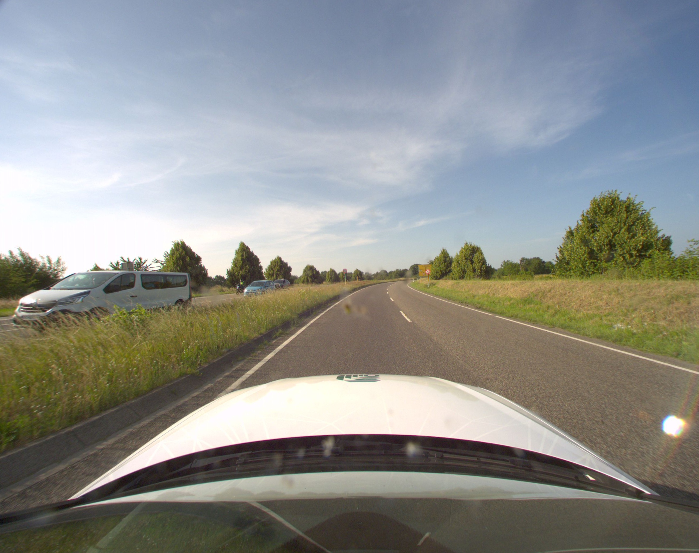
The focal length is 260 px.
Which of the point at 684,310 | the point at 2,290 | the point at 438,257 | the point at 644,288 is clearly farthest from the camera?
the point at 438,257

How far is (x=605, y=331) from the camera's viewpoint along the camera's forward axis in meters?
6.79

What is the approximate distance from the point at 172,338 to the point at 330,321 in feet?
18.2

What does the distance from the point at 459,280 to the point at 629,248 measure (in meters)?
15.5

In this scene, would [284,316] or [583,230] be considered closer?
[284,316]

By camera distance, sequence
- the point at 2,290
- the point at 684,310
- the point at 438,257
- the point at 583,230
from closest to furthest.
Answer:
the point at 684,310, the point at 583,230, the point at 2,290, the point at 438,257

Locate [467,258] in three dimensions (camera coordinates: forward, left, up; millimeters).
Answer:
(31612, -13697, 1939)

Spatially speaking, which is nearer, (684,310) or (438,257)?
(684,310)

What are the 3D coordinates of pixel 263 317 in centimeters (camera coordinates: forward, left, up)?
(762, 266, -122)

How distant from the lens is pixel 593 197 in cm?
1649

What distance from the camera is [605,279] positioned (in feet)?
33.4

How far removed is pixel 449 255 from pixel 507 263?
38490mm

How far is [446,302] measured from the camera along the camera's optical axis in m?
17.3

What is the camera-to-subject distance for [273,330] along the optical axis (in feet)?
24.3

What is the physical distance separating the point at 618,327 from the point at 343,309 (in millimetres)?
9947

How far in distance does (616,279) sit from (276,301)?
49.4ft

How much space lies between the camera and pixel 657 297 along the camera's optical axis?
7.54m

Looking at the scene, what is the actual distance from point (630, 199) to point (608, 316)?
41.9 ft

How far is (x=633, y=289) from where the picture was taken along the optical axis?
336 inches

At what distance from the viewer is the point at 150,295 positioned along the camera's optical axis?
10228 mm

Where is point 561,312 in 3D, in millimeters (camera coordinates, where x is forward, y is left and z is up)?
(9660, -7630, -1363)

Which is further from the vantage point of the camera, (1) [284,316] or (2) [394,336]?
(1) [284,316]

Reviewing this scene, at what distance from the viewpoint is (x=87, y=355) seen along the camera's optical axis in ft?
13.1
